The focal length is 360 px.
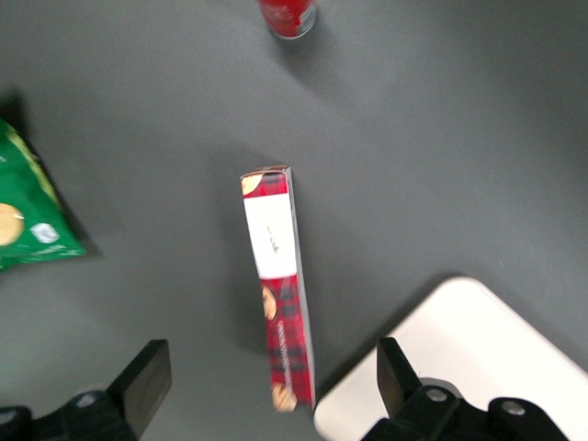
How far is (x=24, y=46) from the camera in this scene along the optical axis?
0.369 meters

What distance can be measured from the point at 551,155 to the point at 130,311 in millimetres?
500

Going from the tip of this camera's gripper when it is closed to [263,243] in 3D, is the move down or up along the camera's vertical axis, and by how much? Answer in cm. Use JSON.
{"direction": "up", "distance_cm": 3.7}

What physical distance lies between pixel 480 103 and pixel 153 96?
1.084ft

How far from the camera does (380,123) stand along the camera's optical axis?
363 mm

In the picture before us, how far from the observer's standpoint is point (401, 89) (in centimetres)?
35.3

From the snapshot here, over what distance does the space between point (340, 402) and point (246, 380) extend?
0.396 feet

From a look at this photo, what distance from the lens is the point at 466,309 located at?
1.293 feet

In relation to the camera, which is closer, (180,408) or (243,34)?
(243,34)

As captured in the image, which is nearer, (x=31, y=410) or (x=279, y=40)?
(x=279, y=40)

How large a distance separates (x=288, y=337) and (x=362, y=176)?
18.1cm

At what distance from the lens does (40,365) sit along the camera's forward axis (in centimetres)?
46.9

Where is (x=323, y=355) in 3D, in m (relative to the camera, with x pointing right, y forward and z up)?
(0.033, 0.435, -0.159)

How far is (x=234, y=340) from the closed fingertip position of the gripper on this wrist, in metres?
0.299

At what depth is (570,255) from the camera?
37.7 centimetres

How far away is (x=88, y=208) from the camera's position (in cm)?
41.0

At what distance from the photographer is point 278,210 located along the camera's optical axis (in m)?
0.315

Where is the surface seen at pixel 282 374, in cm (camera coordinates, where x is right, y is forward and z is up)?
(-1.4, 35.1, -14.7)

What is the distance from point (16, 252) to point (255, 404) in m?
0.334

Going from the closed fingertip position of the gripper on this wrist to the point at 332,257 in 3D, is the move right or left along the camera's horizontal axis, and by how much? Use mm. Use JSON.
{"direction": "right", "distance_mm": 52}

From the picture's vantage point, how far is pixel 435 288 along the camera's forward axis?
39.8 centimetres

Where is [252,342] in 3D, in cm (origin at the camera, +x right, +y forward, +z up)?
(-5.5, 43.9, -14.4)

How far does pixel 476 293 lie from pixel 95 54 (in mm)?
479

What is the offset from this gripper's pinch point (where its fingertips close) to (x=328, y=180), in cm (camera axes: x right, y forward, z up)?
(4.6, 21.8, 10.0)
